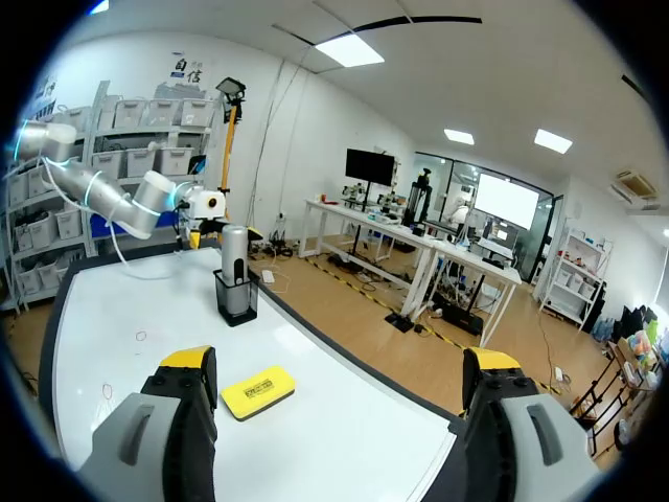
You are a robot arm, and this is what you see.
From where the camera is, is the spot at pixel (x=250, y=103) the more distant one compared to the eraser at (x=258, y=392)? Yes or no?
Yes.

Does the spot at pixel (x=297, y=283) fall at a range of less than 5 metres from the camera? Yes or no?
Yes.

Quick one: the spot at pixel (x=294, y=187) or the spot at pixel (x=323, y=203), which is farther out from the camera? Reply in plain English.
In terms of distance to the camera, between the spot at pixel (x=323, y=203) and the spot at pixel (x=294, y=187) the larger belongs to the spot at pixel (x=294, y=187).

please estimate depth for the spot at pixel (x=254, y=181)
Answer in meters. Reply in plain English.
The camera sees the spot at pixel (x=254, y=181) at a depth of 2.52 metres.

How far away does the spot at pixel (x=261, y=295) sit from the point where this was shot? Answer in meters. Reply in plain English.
From the look of it, the spot at pixel (x=261, y=295) is 0.53 metres from the camera.

